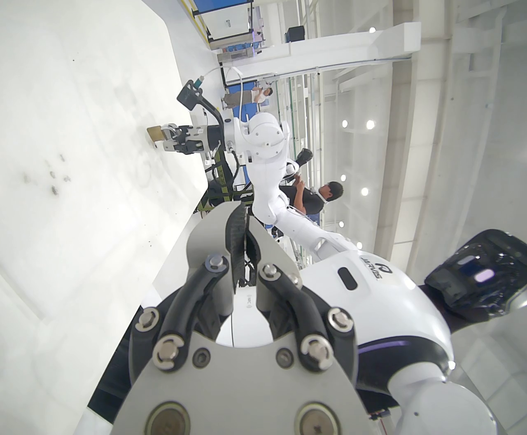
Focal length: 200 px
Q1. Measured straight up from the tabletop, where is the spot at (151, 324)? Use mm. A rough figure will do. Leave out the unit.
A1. 195

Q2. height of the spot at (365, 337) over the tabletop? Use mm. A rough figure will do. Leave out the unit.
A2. 388

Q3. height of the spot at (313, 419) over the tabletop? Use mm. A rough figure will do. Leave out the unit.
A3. 248

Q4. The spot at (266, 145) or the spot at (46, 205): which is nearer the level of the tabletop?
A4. spot at (46, 205)

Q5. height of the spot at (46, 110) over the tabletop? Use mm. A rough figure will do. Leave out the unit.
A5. 0

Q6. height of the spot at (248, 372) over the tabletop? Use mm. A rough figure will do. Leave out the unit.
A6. 232

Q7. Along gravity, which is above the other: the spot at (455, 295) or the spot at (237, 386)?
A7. spot at (455, 295)

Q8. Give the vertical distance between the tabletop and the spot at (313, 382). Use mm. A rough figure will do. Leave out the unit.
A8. 250

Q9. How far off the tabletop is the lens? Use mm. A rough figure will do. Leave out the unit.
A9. 243

